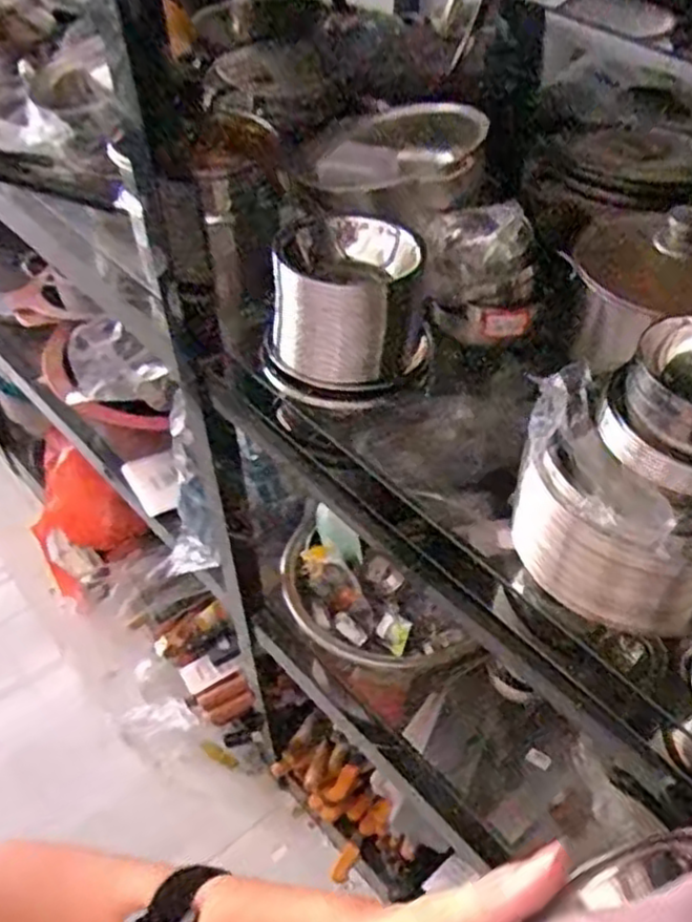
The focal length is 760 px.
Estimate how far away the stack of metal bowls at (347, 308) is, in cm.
72.5
